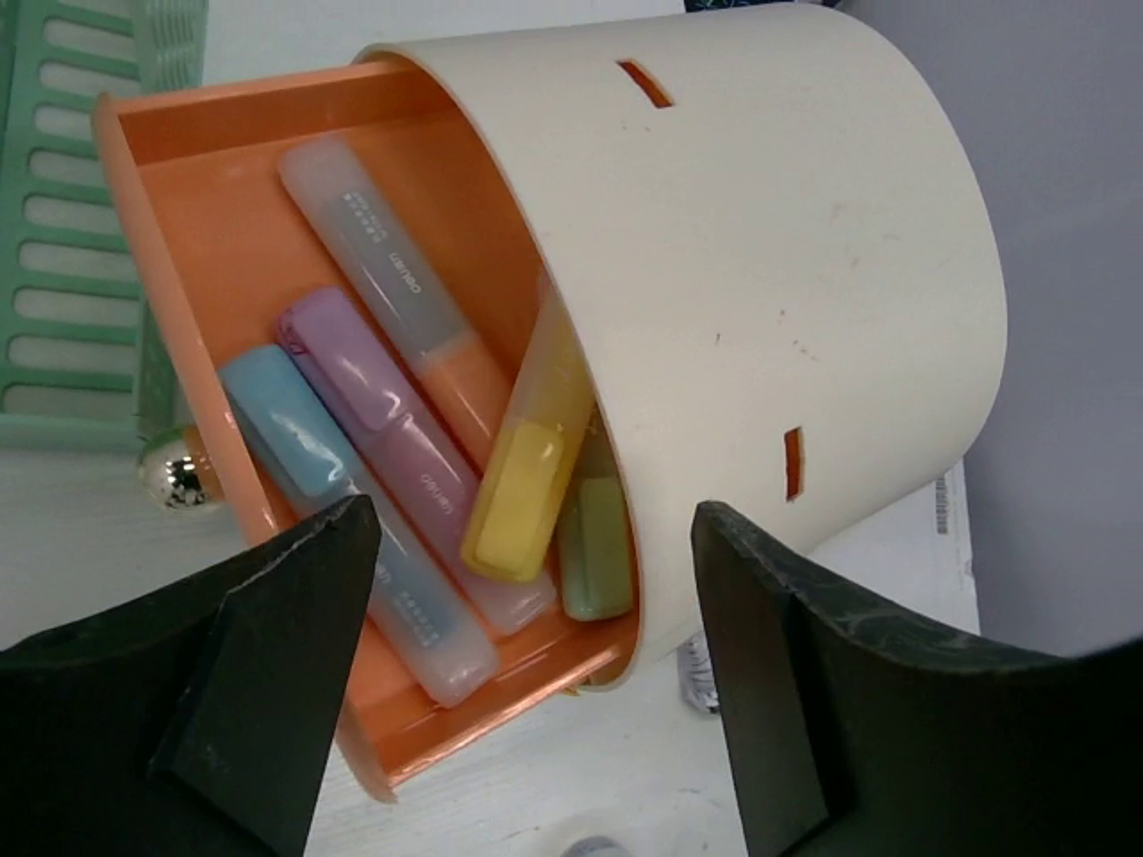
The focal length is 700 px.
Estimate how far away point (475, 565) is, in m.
0.195
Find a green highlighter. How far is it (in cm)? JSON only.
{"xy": [593, 540], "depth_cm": 21.5}
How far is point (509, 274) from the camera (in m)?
0.231
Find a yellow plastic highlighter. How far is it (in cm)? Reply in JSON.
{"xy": [549, 406], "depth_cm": 19.5}
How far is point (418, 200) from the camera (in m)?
0.223
